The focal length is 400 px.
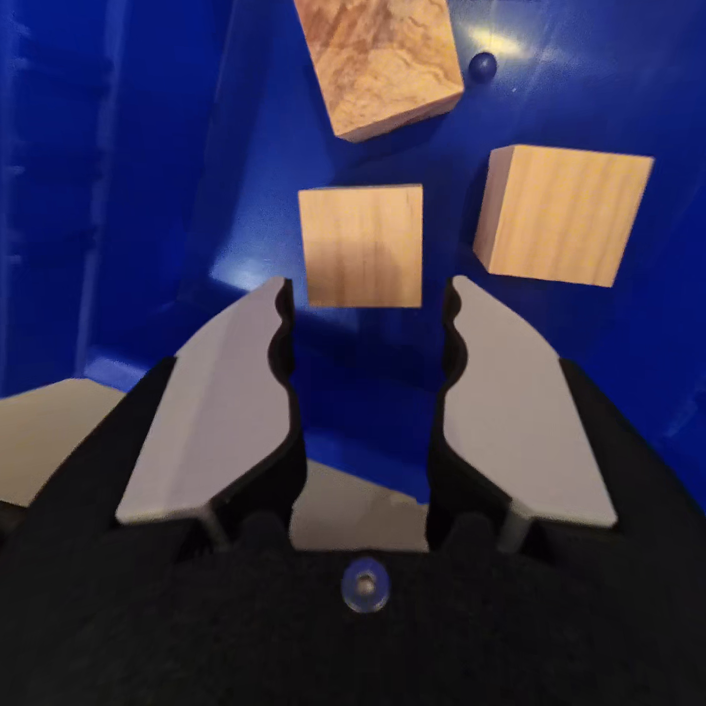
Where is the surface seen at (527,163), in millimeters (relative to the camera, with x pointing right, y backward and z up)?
(51, -107, 56)

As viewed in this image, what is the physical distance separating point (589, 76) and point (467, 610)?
16.3 cm

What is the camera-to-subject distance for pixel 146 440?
7.6cm

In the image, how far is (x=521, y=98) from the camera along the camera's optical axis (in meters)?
0.131

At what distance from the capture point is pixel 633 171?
0.104 m

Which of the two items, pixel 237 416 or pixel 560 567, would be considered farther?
pixel 237 416

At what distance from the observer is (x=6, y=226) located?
0.100 metres

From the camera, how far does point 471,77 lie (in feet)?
0.427

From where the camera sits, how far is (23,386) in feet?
0.428

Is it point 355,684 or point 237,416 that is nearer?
point 355,684

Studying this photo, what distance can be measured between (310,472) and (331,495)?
18 mm

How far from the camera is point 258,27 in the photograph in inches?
5.24

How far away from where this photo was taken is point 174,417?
80 millimetres

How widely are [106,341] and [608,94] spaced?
7.94 inches

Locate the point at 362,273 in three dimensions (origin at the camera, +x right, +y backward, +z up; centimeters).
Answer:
(0.4, -12.8, 2.7)

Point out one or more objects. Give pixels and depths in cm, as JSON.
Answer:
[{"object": "plain wooden cube", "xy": [361, 246], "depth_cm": 12.4}, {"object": "bin", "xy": [102, 93], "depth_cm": 10.4}]

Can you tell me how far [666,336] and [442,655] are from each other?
0.140m
